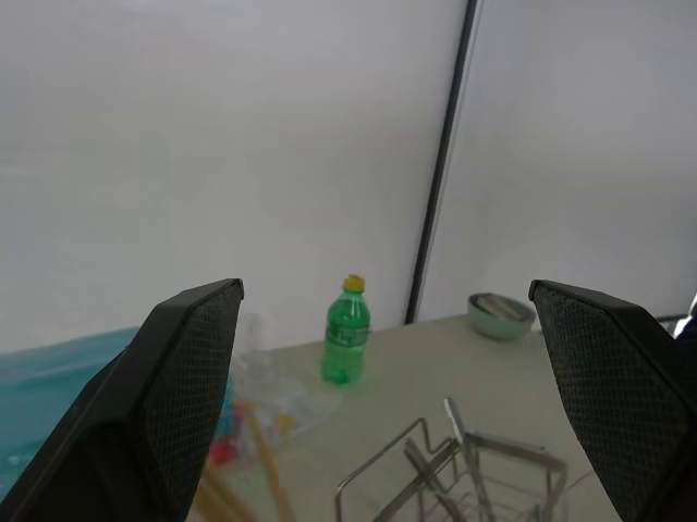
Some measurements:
Looking through the camera, point (164, 308) is about 0.077 meters away.
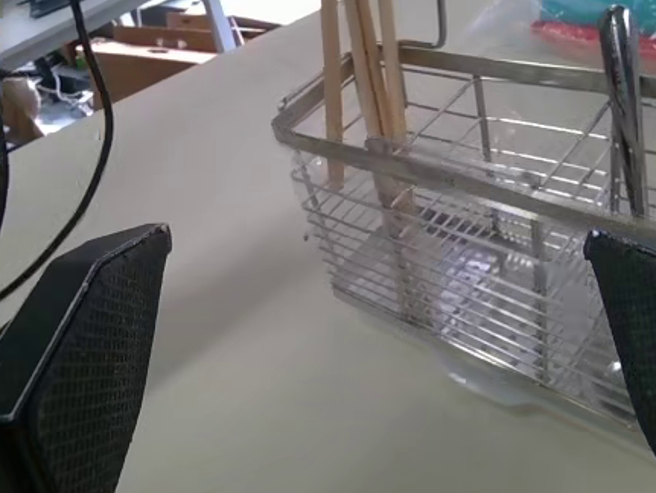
Looking through the camera, point (66, 413) is about 0.062 meters away.
